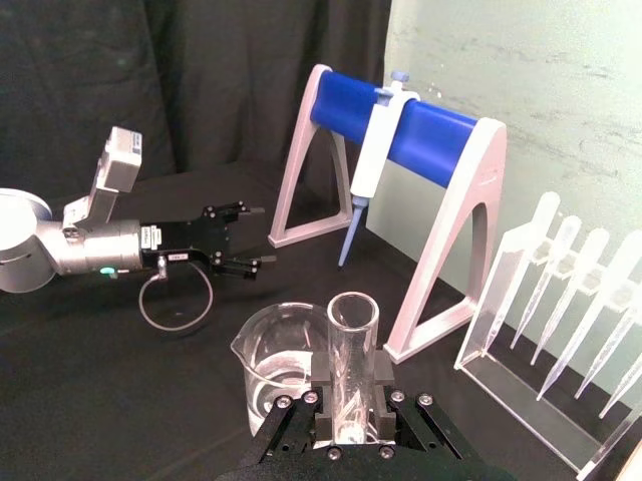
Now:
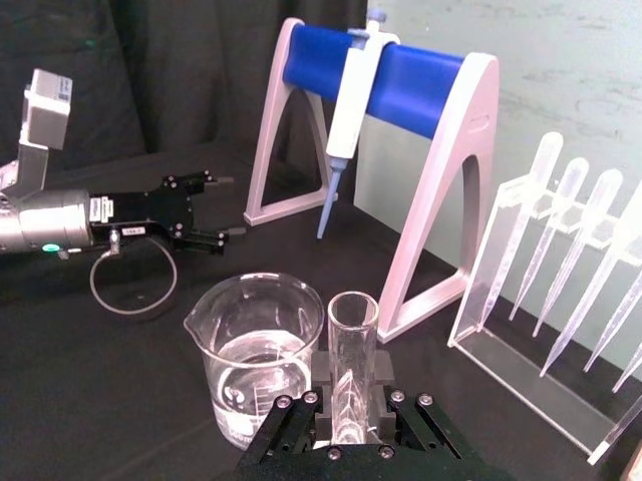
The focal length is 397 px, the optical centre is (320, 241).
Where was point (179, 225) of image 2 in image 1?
[218, 253]
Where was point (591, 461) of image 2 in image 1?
[579, 478]
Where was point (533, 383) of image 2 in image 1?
[530, 405]
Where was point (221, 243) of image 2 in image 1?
[254, 269]
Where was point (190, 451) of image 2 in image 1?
[227, 455]
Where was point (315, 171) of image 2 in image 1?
[331, 194]
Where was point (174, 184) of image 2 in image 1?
[212, 214]
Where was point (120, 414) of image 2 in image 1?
[166, 420]
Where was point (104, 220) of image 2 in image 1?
[154, 248]
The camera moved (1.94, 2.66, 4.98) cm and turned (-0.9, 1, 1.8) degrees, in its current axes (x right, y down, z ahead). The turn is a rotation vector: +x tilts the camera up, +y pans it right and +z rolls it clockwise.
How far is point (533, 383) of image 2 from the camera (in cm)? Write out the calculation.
Same point in image 1: (530, 405)
Lens distortion: small
Corrected for the turn = (530, 405) rotated by (0.9, -1, -1.8) degrees = (525, 390)
Disparity in x = 525 - 533 = -8 px, too small to triangulate
Estimated depth ≈ 38.0 cm
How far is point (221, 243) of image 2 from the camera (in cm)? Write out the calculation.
Same point in image 1: (254, 269)
Lens distortion: small
Corrected for the turn = (254, 269) rotated by (0.9, -1, -1.8) degrees = (248, 265)
Disparity in x = 248 - 221 = 27 px
Pixels from centre = 248 - 320 = -72 px
Depth = (focal length * move right - pixels from centre * move ahead) / disparity = (397 * 1.94 - (-72) * 4.98) / 27 = (770.18 - (-358.56)) / 27 = 1128.74 / 27 = 41.8 cm
